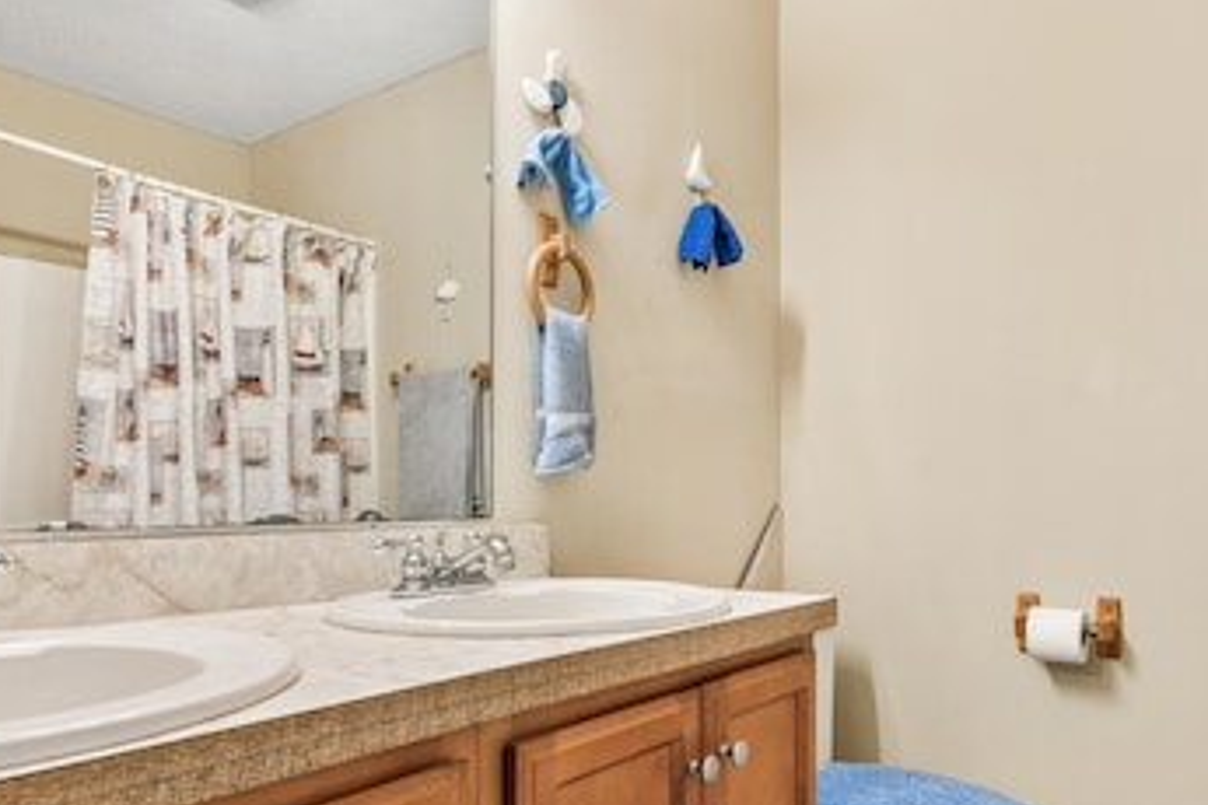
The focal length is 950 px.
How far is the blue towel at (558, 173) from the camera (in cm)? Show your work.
Edge pixels: (525, 149), (606, 202)
Real size: about 17.4 cm
Size in the image = sqrt((606 - 525)^2 + (202 - 149)^2) = 97 px
Depth = focal length * real size / size in the image = 950 * 17.4 / 97 = 170.4 cm
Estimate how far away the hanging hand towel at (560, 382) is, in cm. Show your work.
Edge pixels: (563, 309), (561, 475)
Real size: about 28.3 cm
Size in the image = sqrt((563 - 561)^2 + (475 - 309)^2) = 166 px
Depth = focal length * real size / size in the image = 950 * 28.3 / 166 = 162.0 cm
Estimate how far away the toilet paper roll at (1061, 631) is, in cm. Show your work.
Edge pixels: (1023, 635), (1088, 635)
Real size: about 13.2 cm
Size in the image = 1088 - 1023 = 65 px
Depth = focal length * real size / size in the image = 950 * 13.2 / 65 = 192.9 cm
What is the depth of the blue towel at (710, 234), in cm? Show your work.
Edge pixels: (707, 197), (707, 269)
Real size: about 15.3 cm
Size in the image = 269 - 197 = 72 px
Depth = focal length * real size / size in the image = 950 * 15.3 / 72 = 201.9 cm
